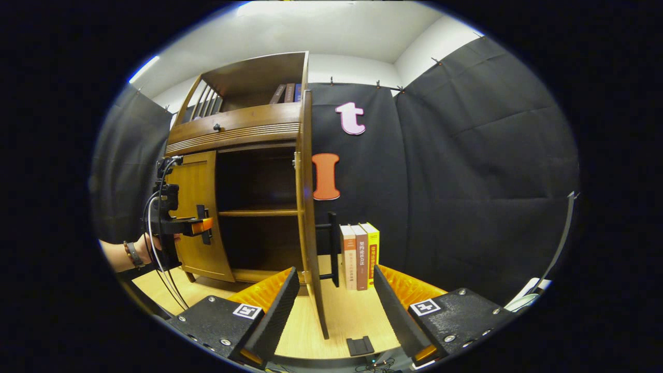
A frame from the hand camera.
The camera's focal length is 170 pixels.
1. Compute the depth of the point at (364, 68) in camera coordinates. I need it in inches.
Roughly 65 in from the viewpoint.
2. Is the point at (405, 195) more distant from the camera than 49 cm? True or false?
true
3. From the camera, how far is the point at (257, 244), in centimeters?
It's roughly 77 cm from the lens.
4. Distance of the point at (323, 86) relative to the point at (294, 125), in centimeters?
Around 100 cm, point to point.
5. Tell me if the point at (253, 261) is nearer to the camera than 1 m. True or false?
true
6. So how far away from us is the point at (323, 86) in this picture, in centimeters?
The point at (323, 86) sits about 113 cm away.
